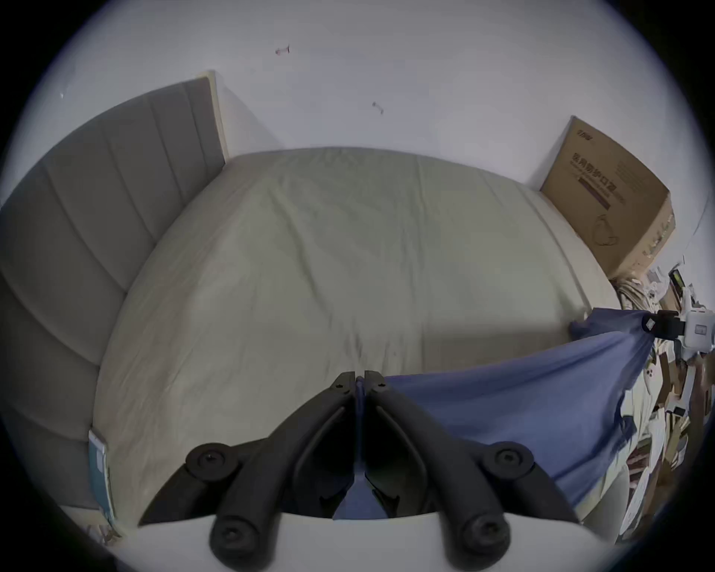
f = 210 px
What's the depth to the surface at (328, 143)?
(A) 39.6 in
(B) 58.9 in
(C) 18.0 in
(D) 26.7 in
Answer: D
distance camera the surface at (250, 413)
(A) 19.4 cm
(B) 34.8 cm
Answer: A
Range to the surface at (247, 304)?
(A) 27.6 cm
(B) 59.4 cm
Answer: A
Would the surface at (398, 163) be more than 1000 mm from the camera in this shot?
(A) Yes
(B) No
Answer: B
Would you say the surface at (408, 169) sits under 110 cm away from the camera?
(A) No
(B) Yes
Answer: B
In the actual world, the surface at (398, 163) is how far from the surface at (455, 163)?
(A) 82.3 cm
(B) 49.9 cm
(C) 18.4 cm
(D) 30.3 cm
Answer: D
